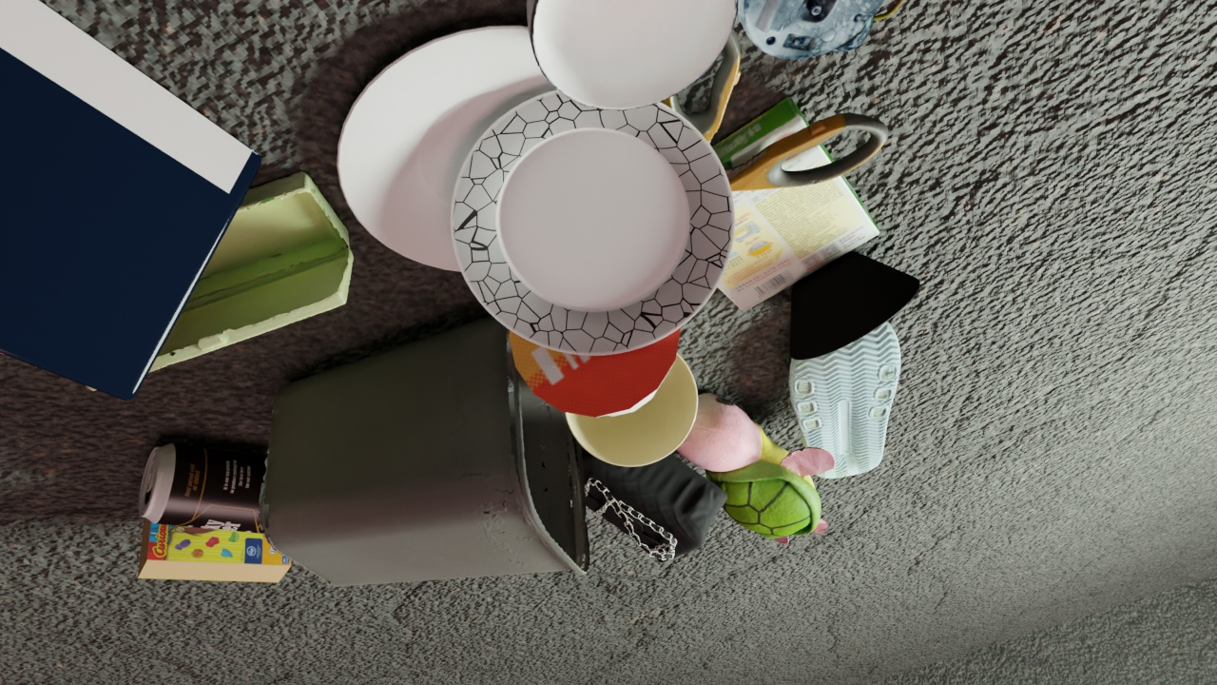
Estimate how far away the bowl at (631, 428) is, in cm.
80.1
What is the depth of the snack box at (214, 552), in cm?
84.3
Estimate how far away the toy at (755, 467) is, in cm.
93.9
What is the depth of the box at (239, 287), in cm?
58.5
